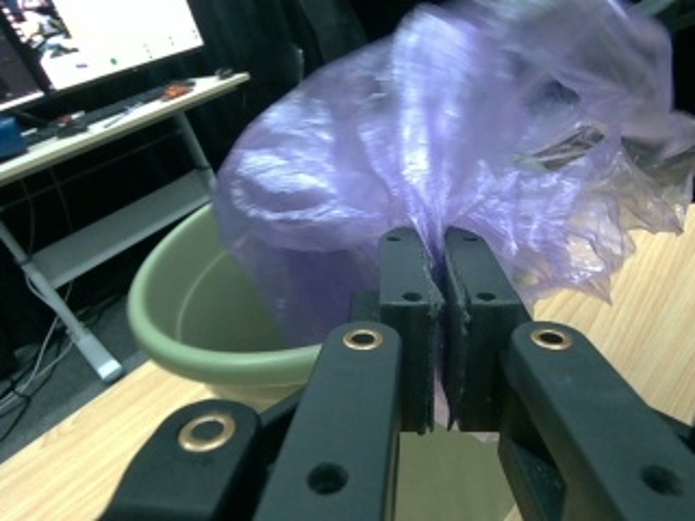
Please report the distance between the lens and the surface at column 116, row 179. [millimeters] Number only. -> 1976
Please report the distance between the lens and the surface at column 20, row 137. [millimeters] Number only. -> 1410
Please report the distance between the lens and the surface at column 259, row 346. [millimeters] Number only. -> 321
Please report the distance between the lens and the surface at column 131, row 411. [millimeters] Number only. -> 478
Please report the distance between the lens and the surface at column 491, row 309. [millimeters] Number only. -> 78
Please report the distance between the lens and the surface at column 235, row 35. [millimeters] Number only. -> 2159
